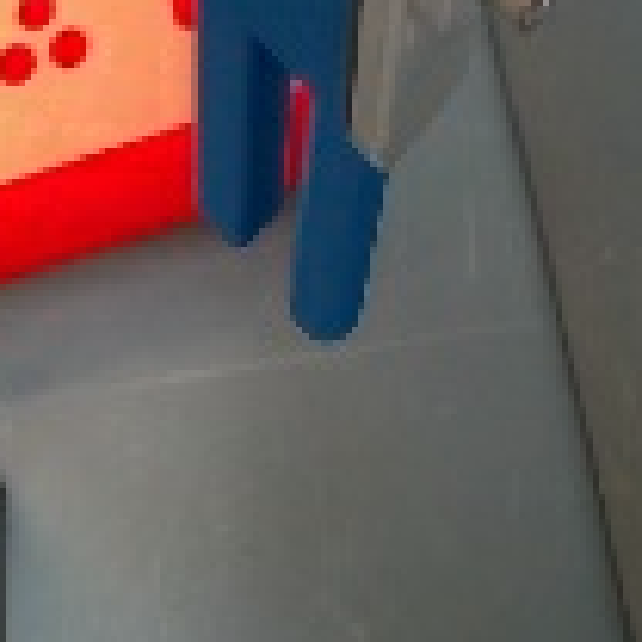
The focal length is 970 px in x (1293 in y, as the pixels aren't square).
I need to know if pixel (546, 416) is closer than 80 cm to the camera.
yes
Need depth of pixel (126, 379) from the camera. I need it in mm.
358 mm from the camera.
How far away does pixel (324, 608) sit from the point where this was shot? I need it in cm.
Roughly 34 cm from the viewpoint.
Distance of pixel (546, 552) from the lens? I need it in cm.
Roughly 35 cm.
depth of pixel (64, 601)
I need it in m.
It's about 0.33 m away.
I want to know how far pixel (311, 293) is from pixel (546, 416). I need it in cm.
Somewhere around 20 cm.
